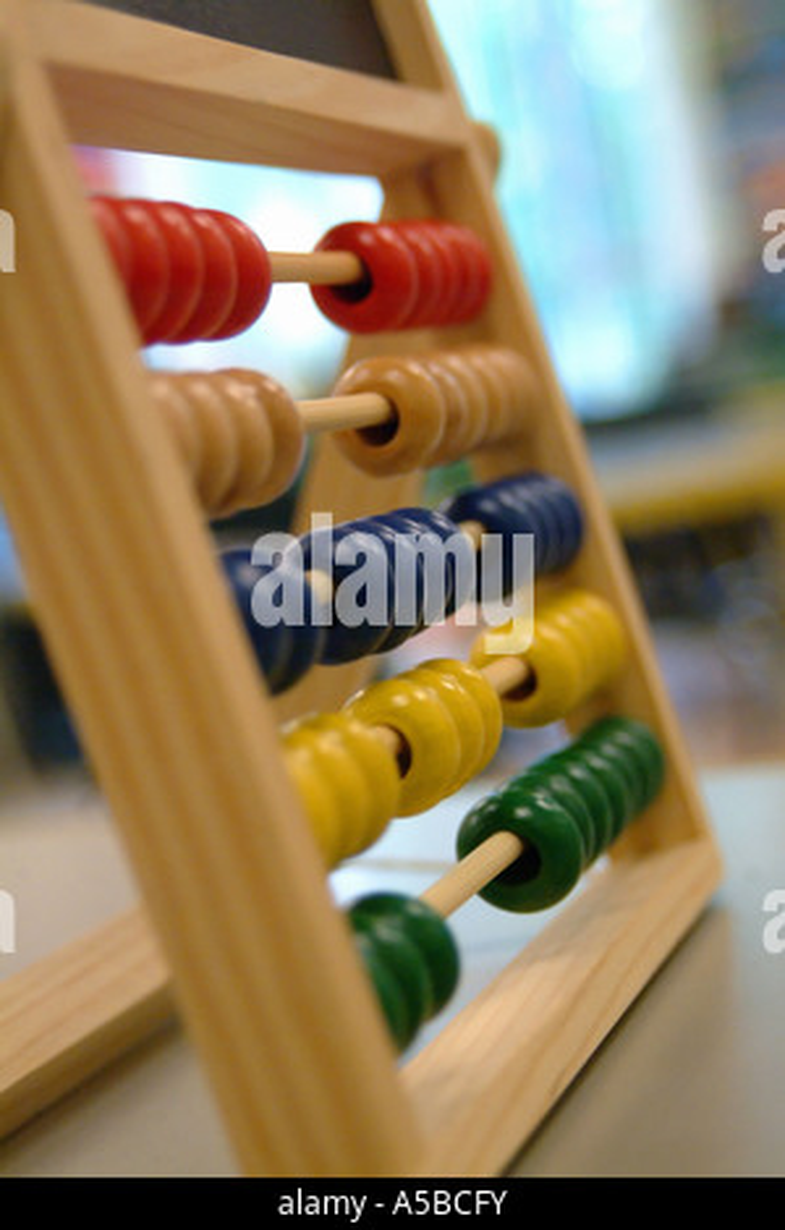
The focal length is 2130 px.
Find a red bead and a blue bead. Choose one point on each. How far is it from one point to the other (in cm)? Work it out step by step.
Red bead: pixel (145, 263), depth ≈ 36.7 cm
Blue bead: pixel (286, 634), depth ≈ 35.4 cm
Offset across the image ≈ 6.9 cm
Depth offset = 36.7 - 35.4 = 1.3 cm
Distance = sqrt(offset across the image^2 + depth offset^2) = sqrt(6.9^2 + 1.3^2) = 7.0 cm
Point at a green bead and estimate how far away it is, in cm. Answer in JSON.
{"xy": [401, 969], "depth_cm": 35.3}
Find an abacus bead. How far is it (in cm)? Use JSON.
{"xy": [349, 778], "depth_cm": 35.7}
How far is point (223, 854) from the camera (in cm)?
32.6
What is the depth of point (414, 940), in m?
0.360
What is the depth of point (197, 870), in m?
0.329
